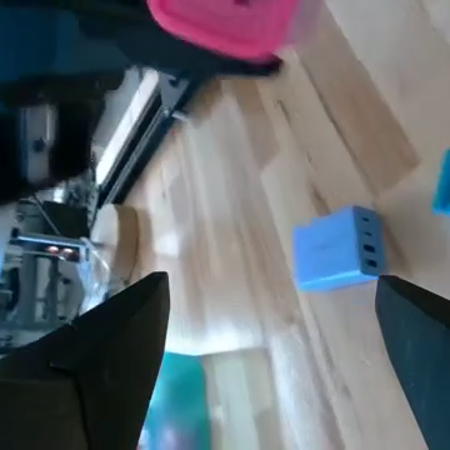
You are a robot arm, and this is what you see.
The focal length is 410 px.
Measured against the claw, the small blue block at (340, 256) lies right.
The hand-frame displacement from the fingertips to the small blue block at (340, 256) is 2.0 inches to the right, 1.9 inches down and 5.4 inches forward.
